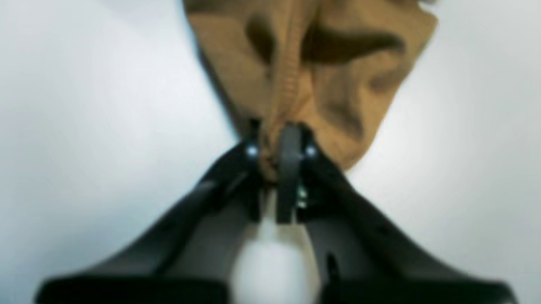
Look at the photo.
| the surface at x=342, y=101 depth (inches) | 4.6 |
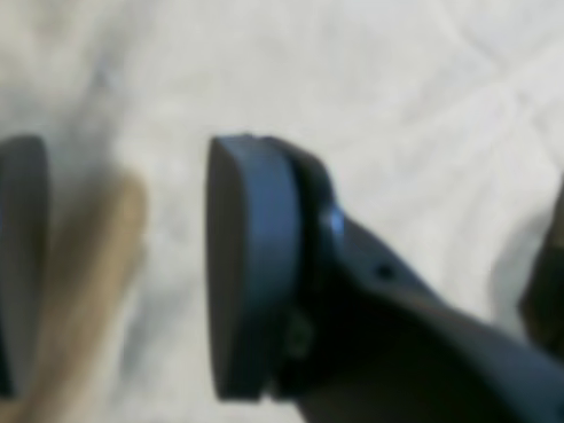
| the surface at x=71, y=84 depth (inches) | 4.4 |
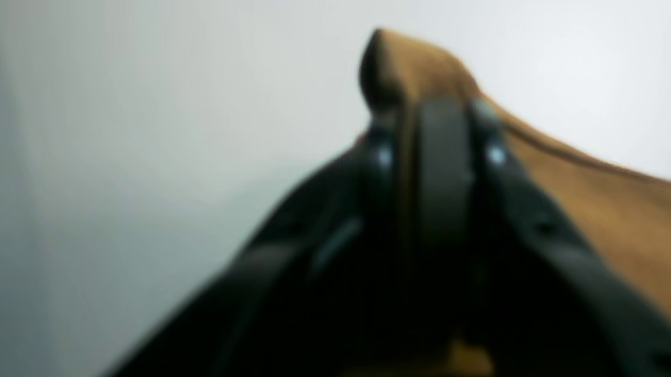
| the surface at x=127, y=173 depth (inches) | 8.5 |
